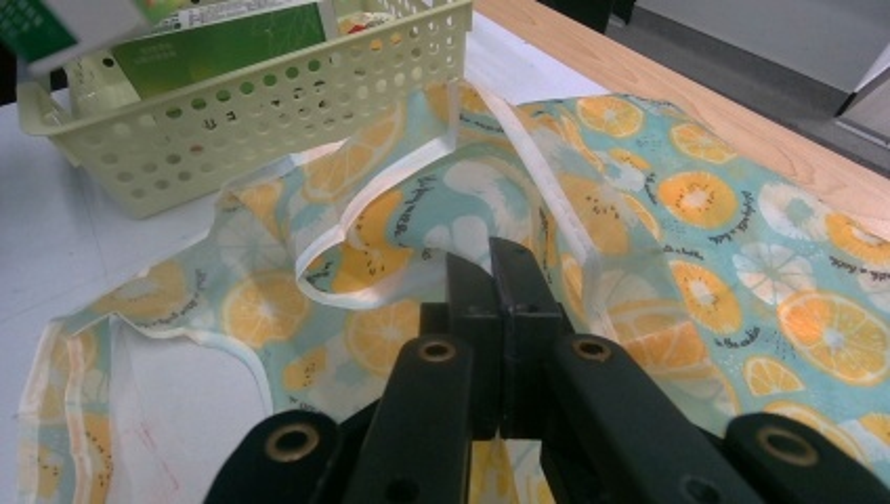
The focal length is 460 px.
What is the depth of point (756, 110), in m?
1.38
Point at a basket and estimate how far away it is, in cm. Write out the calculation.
Pixel: (162, 148)
Edges: (62, 148), (462, 59)
Span in pixels = √((462 − 62)² + (148 − 59)²) = 410 px
Real span ≈ 27.0 cm
Depth = focal length × real span ÷ span in pixels = 460 × 27.0 ÷ 410 = 30.3 cm
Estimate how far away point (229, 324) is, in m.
0.26
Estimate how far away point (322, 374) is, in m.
0.23
